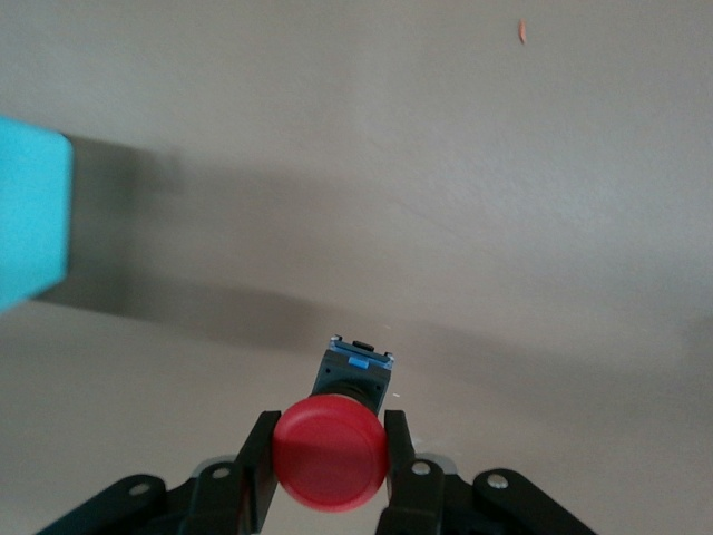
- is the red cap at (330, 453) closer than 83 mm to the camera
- no
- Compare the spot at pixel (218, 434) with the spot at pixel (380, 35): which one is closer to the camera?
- the spot at pixel (380, 35)
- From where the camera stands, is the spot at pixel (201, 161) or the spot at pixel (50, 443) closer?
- the spot at pixel (201, 161)
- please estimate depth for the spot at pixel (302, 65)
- about 252 mm
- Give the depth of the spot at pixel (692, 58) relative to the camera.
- about 253 mm
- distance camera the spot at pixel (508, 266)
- about 280 mm
